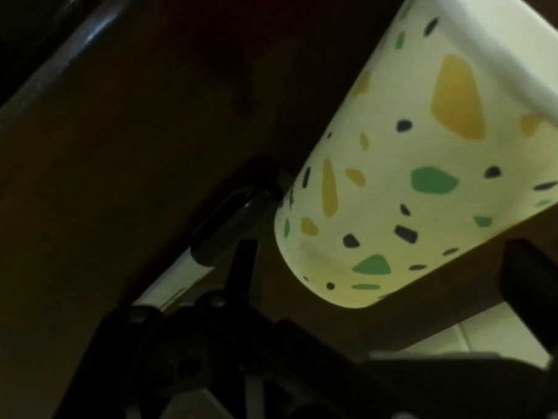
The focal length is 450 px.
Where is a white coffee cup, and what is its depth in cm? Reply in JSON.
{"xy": [425, 143], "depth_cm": 11.9}
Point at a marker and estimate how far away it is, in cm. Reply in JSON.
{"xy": [228, 225], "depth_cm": 20.5}
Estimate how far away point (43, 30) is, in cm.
40.4
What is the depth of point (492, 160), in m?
0.113
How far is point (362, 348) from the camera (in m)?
0.322
